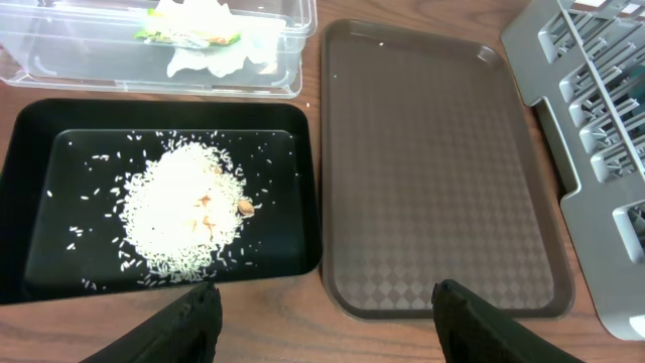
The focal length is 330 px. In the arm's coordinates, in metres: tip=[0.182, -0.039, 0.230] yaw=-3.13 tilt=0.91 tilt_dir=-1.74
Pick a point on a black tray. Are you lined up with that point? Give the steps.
Black tray: pixel (68, 130)
Going straight down, the gripper lands at: (265, 322)
Error right in the picture: about -0.221 m
Error up in the picture: about 0.180 m
Picture right, in the arm's axes = (cos(yaw), sin(yaw)) = (cos(-3.13), sin(-3.13)) = (-1.000, -0.012)
Picture up, in the arm's axes = (-sin(yaw), cos(yaw)) = (0.012, -1.000)
Move = error right * picture right + error up * picture up = -0.221 * (-1.000, -0.012) + 0.180 * (0.012, -1.000) = (0.223, -0.177) m
Target = tip + move = (0.182, -0.039) + (0.223, -0.177) = (0.405, -0.216) m
Length of the move = sqrt(0.223^2 + (-0.177)^2) = 0.285 m
Lined up (within 0.02 m)? 0.285 >= 0.02, so no
